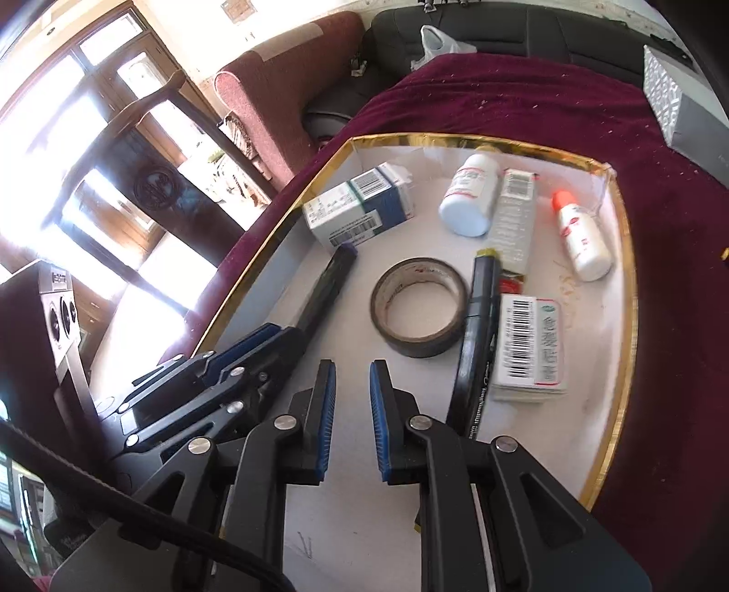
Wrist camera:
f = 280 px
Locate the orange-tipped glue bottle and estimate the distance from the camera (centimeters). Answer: (583, 242), 12.0 cm
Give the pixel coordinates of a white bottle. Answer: (469, 201)
